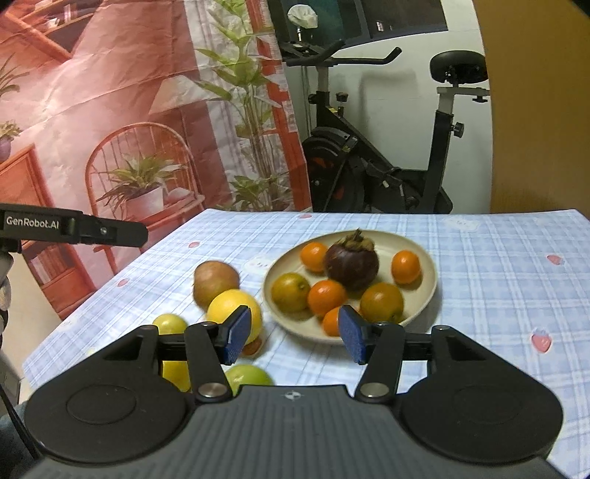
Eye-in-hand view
<question>Give me the depth of the spot near (215, 281). Answer in inches. A rough figure will do. Digits only.</question>
<answer>11</answer>
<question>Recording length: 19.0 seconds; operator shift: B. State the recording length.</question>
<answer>The recording length is 19.0 seconds.</answer>
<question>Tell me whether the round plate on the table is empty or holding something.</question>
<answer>Holding several fruits</answer>
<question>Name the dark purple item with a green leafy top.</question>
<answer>A mangosteen</answer>
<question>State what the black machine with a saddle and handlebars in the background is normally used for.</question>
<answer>It is normally used for indoor cycling exercise.</answer>
<question>What's the camera's distance to the green fruit near (249, 376) in inches? A rough figure will do. Digits only.</question>
<answer>7</answer>
<question>Depth to the beige plate near (430, 291), please. Answer in inches. A rough figure will do. Digits only.</question>
<answer>9</answer>
